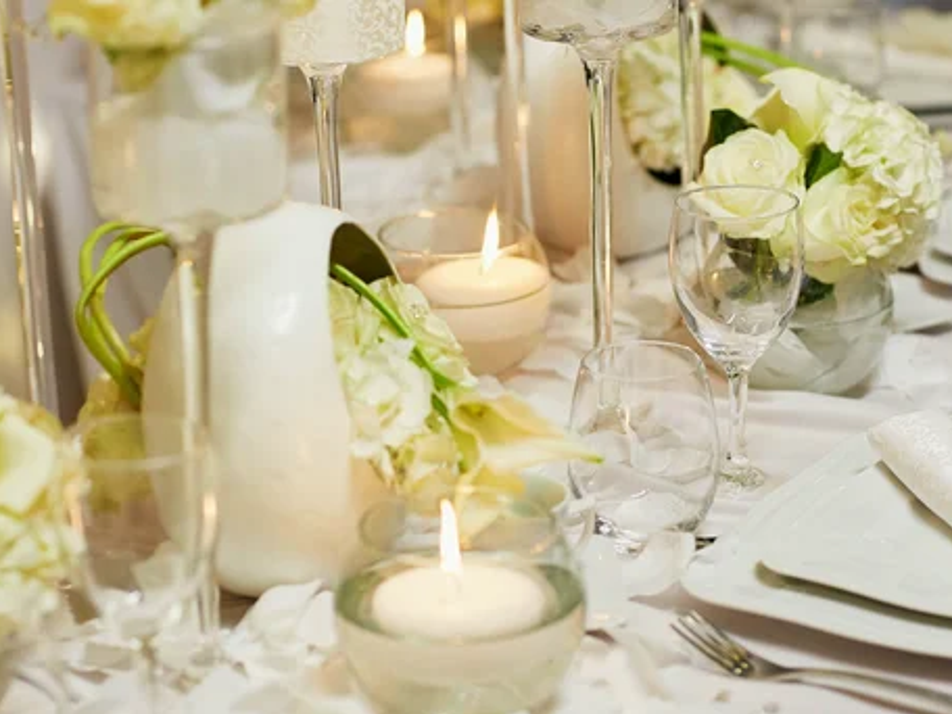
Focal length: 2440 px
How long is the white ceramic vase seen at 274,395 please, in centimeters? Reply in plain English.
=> Measured end to end, the white ceramic vase seen at 274,395 is approximately 18.9 centimeters.
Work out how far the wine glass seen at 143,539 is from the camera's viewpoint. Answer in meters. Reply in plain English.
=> The depth of the wine glass seen at 143,539 is 1.121 meters.
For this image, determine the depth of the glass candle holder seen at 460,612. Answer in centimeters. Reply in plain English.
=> From the viewpoint of this photo, the glass candle holder seen at 460,612 is 114.8 centimeters away.
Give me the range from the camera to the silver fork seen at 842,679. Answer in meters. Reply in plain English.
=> Relative to the camera, the silver fork seen at 842,679 sits at a depth of 1.197 meters.
